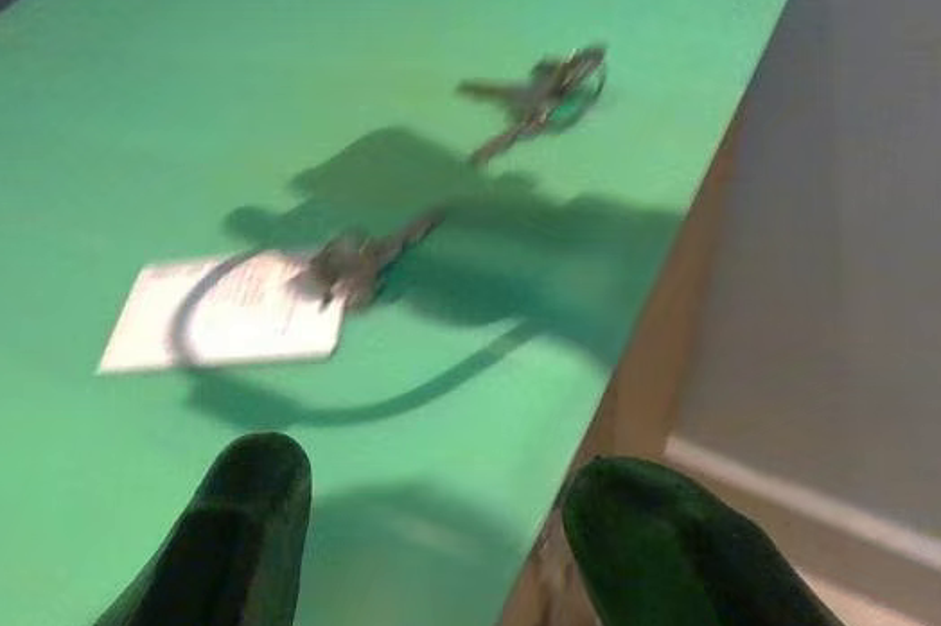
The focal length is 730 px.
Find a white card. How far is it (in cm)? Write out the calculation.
Position in the image: (205, 313)
Opposite edges: (121, 316), (341, 301)
Apparent size = sqrt((341 - 121)**2 + (316 - 301)**2) = 221 px
Physical size ~ 7.5 cm
Distance from the camera = focal length * physical size / apparent size = 730 * 7.5 / 221 = 24.8 cm
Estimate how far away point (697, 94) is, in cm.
25.5
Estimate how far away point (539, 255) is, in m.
0.231
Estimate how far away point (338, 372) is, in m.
0.217
